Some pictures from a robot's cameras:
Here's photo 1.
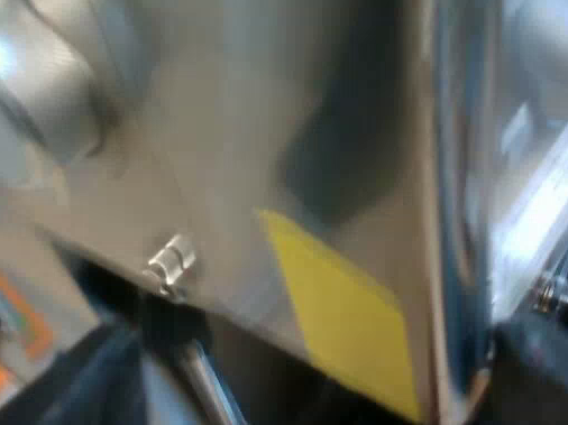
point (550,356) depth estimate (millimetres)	98
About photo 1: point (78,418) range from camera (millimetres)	90
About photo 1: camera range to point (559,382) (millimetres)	92
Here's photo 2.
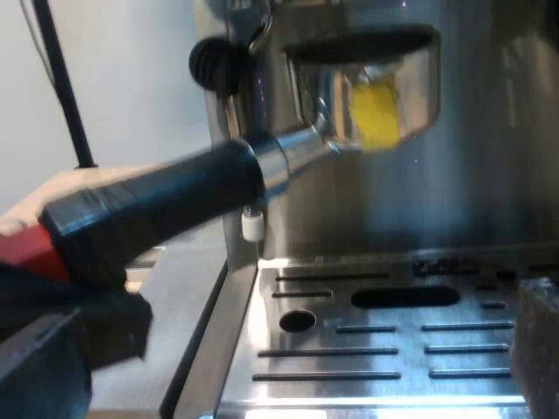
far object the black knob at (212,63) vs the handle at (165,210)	black knob
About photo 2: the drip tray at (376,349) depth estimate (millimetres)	254
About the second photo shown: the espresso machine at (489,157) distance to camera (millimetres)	293
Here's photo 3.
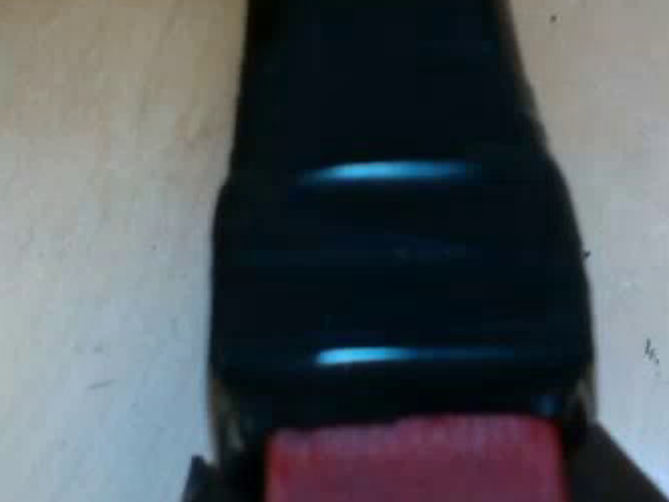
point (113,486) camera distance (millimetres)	266
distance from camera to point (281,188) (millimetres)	87
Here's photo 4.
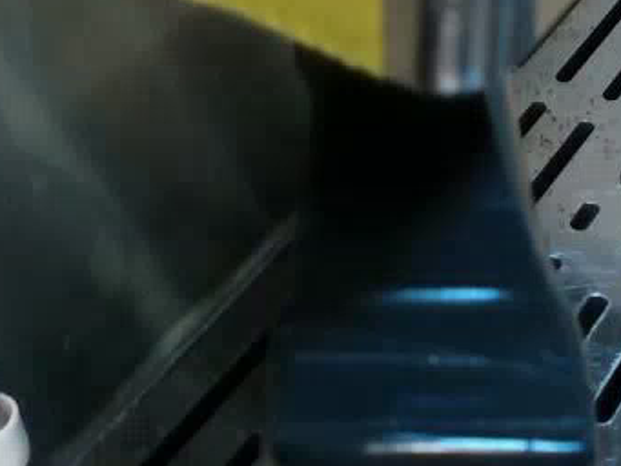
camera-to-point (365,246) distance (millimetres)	93
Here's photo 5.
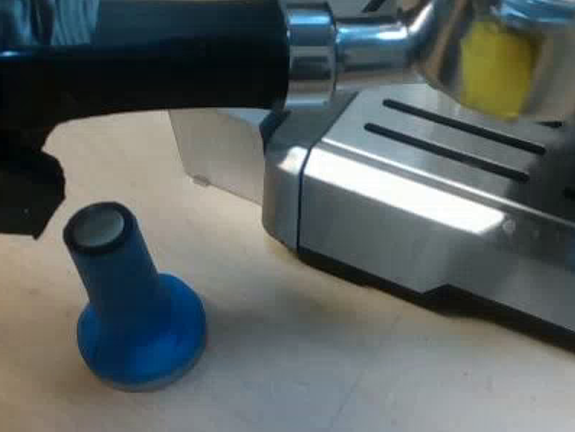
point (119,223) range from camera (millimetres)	307
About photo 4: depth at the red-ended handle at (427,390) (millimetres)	83
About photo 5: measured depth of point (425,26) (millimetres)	207
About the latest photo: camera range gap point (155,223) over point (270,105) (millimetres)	186
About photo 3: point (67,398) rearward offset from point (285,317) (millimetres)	193
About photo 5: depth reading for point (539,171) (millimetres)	321
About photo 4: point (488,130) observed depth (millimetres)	102
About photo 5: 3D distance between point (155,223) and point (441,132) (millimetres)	139
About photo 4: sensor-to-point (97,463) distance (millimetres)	253
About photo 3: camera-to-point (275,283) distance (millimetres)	83
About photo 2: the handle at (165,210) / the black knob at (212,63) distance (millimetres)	116
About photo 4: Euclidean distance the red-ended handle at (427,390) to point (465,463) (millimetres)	6
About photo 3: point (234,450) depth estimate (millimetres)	88
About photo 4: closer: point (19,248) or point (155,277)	point (19,248)
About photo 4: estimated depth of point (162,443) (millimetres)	257
